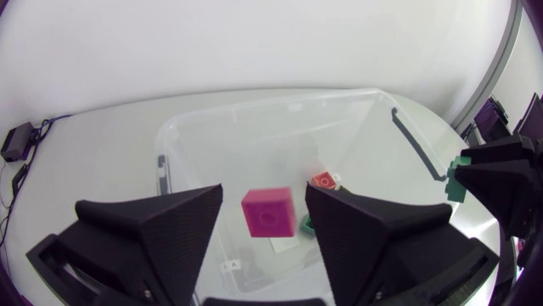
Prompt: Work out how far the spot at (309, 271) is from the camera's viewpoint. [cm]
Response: Its depth is about 22.9 centimeters.

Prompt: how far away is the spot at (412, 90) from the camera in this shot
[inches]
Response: Approximately 24.9 inches.

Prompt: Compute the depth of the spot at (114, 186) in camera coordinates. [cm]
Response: Approximately 26.9 centimeters.

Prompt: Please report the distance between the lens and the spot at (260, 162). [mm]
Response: The spot at (260, 162) sits about 227 millimeters away.

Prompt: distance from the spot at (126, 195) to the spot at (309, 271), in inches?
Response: Straight line: 12.8 inches.

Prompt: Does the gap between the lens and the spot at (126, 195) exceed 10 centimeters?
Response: Yes

